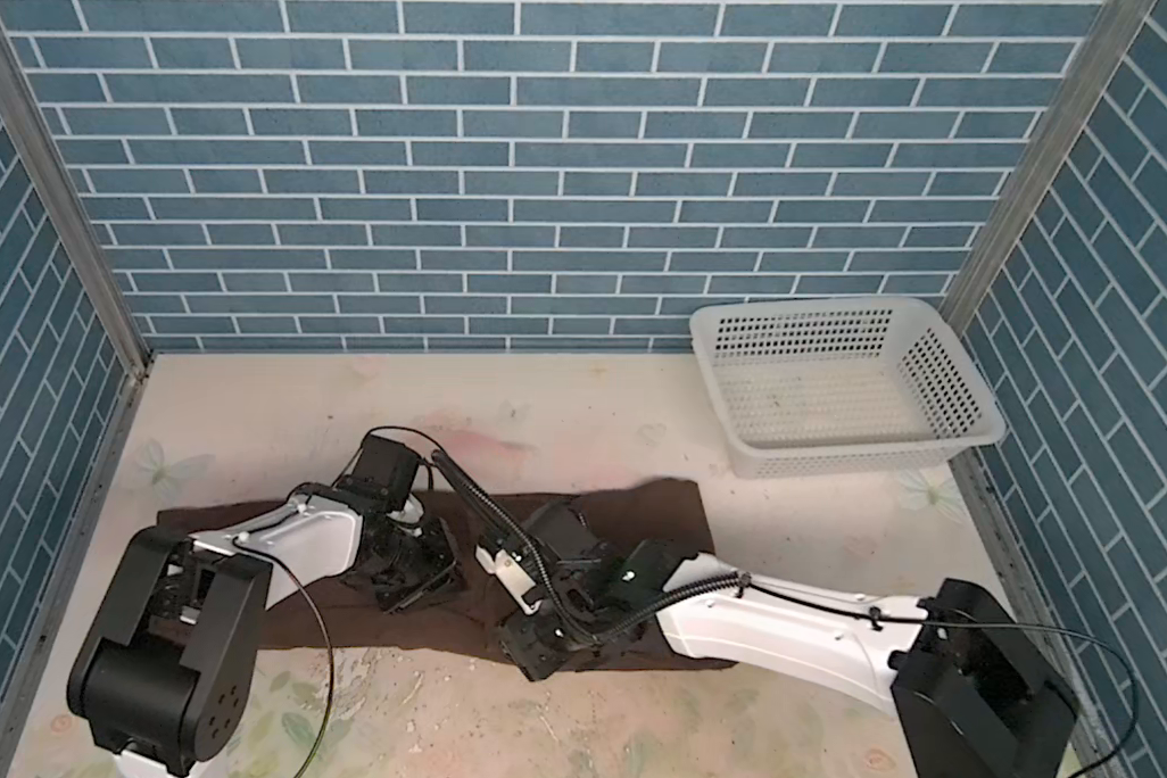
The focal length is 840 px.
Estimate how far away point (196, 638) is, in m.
0.511
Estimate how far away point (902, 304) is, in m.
1.175
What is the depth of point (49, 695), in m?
0.909
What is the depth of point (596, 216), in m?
1.081
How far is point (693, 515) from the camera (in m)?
1.025
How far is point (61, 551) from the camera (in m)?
1.074
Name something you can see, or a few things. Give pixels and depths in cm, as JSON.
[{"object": "white plastic perforated basket", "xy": [811, 387], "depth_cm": 120.0}]
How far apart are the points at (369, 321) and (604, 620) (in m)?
0.723
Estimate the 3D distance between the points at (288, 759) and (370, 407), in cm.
48.8
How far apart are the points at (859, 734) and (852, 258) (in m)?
0.623
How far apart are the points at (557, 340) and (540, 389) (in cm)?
9.2
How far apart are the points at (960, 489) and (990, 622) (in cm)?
68.7
